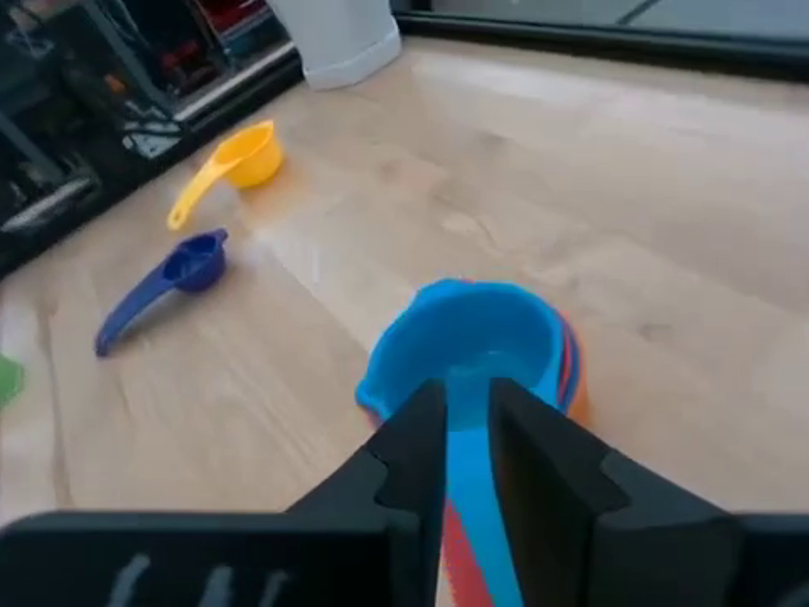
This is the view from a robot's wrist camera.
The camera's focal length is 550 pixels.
To wedge a folded napkin into the gap between the yellow cup near (245,161) and the light blue cup near (472,334), which side of the yellow cup near (245,161) should it go against, from the camera's view: left or right? Return JSON. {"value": "right"}
An arrow in the image starts at the yellow cup near (245,161) and ends at the light blue cup near (472,334). Ignoring vertical movement, which way does it point, right or left? Return JSON. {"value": "right"}
If the gripper always grabs whichever remaining object is closest to the camera, would it grab the yellow cup near (245,161) earlier than the light blue cup near (472,334)? Return JSON. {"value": "no"}
Suppose the wrist-camera picture is spun 180 degrees. Of the yellow cup near (245,161) or the light blue cup near (472,334), which ends up closer to the image's bottom? Return JSON. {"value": "the yellow cup"}
